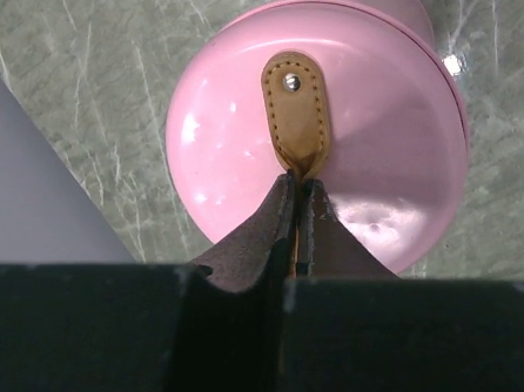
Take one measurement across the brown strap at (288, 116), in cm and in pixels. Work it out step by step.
True span ≈ 1.9 cm
Opposite edges: (267, 120), (328, 110)
Span in pixels = √((328 - 267)² + (120 - 110)²) = 62 px
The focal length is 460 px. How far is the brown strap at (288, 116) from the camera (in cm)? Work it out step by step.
Depth = focal length · true span / span in pixels = 460 · 1.9 / 62 = 14.1 cm
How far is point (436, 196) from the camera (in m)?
0.15
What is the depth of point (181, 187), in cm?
16.2
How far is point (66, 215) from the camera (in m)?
0.43
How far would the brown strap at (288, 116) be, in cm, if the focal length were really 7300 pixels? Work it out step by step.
Depth = focal length · true span / span in pixels = 7300 · 1.9 / 62 = 223.7 cm
